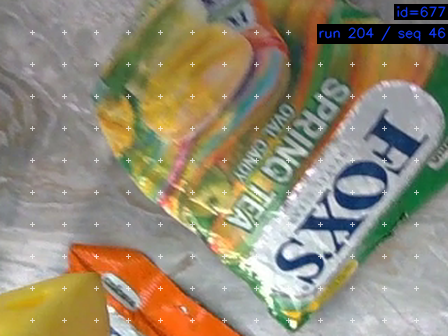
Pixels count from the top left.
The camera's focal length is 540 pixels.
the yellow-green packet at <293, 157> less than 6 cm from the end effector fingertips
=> No
